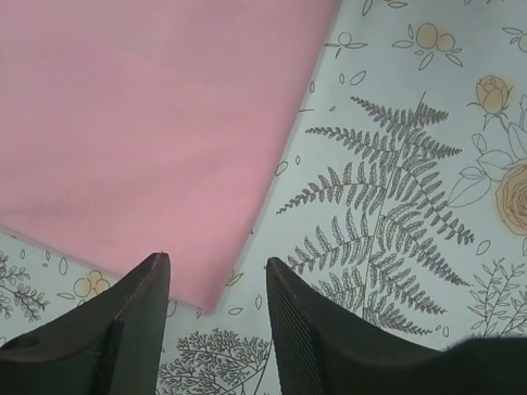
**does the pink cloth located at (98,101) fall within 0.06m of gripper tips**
nope

